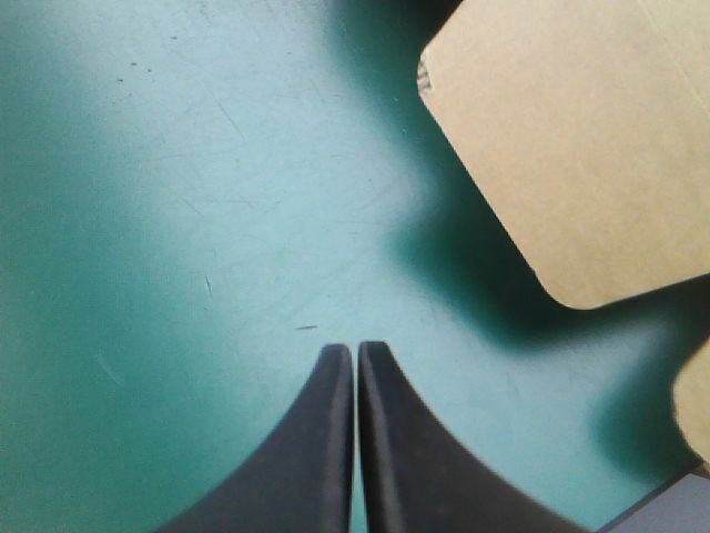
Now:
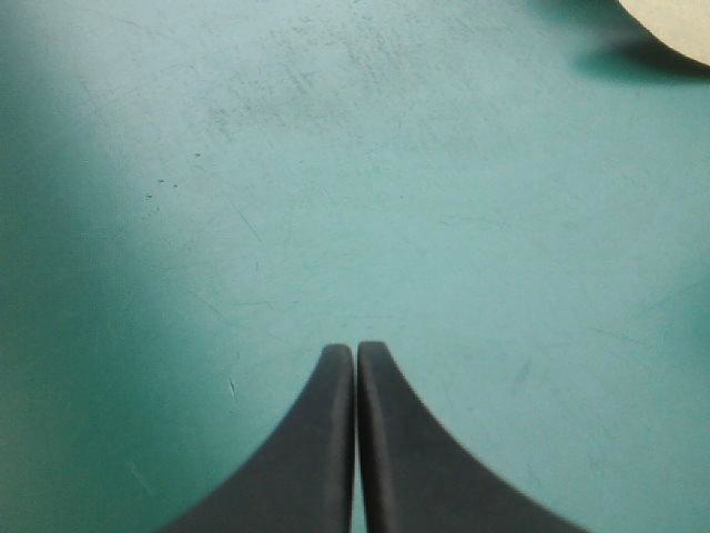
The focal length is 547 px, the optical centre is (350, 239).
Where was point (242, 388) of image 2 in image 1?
[218, 285]
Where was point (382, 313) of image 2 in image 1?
[367, 219]
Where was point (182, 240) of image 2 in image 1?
[157, 129]
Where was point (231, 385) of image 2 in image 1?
[206, 283]
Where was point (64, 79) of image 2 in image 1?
out of view
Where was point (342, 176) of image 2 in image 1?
[332, 72]
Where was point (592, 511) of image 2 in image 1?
[564, 419]
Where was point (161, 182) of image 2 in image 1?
[134, 65]
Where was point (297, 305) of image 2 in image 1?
[279, 206]
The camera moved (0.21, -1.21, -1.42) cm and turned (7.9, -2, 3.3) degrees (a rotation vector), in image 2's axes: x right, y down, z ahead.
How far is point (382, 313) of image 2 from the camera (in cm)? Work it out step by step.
Match in image 1: (367, 219)
Lens distortion: small
Without the rotation = (367, 219) rotated by (-7.9, 2, -3.3) degrees = (387, 293)
Disparity in y = 293 − 313 = -20 px
Pixels from centre = 293 − 239 = 54 px
Depth = (focal length × move down − pixels from centre × move ahead) / disparity = (547 × (-1.21) − 54 × (-1.42)) / (-20) = (-661.87 − (-76.68)) / (-20) = -585.19 / (-20) = 29.3 cm
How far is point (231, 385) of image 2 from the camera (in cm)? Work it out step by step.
Match in image 1: (206, 283)
Lens distortion: small
Without the rotation = (206, 283) rotated by (-7.9, 2, -3.3) degrees = (228, 367)
Disparity in y = 367 − 385 = -18 px
Pixels from centre = 367 − 239 = 128 px
Depth = (focal length × move down − pixels from centre × move ahead) / disparity = (547 × (-1.21) − 128 × (-1.42)) / (-18) = (-661.87 − (-181.76)) / (-18) = -480.11 / (-18) = 26.7 cm
